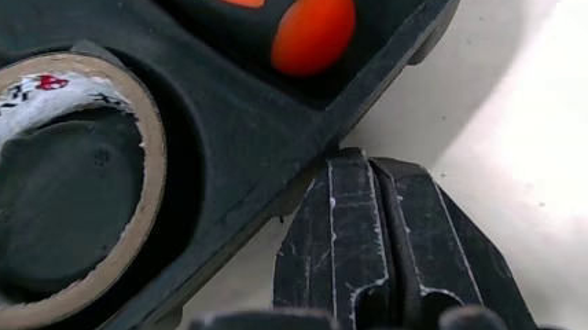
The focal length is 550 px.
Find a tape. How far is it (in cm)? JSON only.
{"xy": [28, 184], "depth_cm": 10.6}
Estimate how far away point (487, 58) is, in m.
0.124
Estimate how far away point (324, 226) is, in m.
0.082
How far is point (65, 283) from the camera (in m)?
0.096
